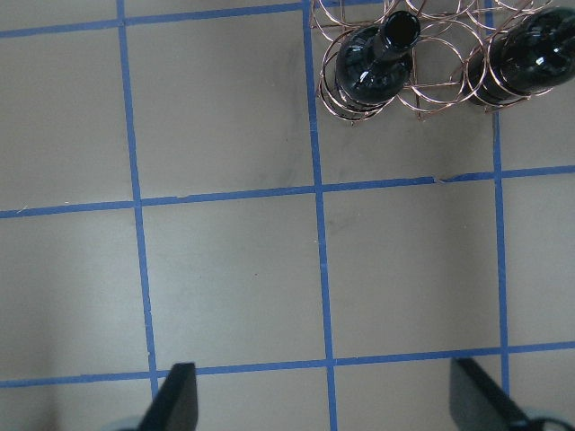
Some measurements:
**Question:** How far left or right of the fingertips is the black wine bottle at pixel [374, 65]?
(A) right 60mm (B) left 60mm
**Answer:** (A) right 60mm

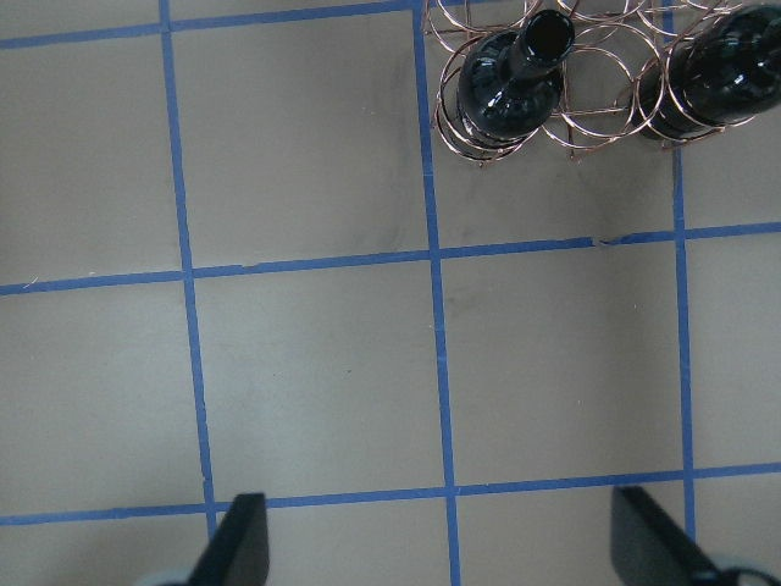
**Question:** How far left or right of the fingertips is the black wine bottle at pixel [510, 82]?
(A) right 61mm (B) left 61mm
**Answer:** (A) right 61mm

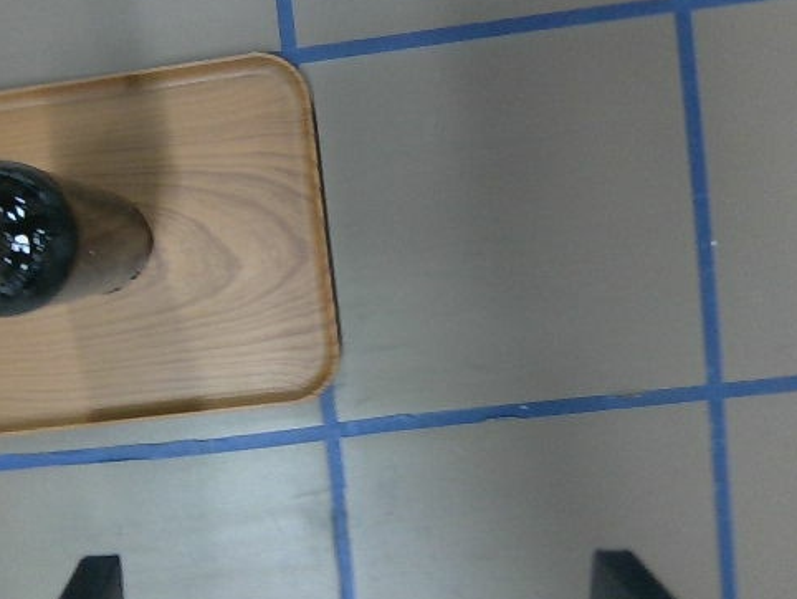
**Question:** How far left or right of the fingertips is the black wine bottle?
(A) right 131mm (B) left 131mm
**Answer:** (B) left 131mm

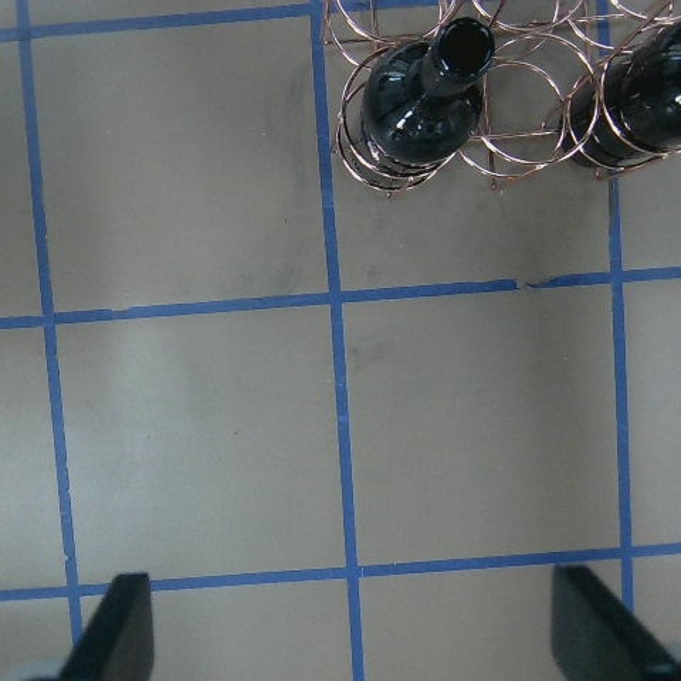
**Question:** How far left or right of the fingertips is the black wine bottle at pixel [423, 95]?
(A) right 55mm (B) left 55mm
**Answer:** (A) right 55mm

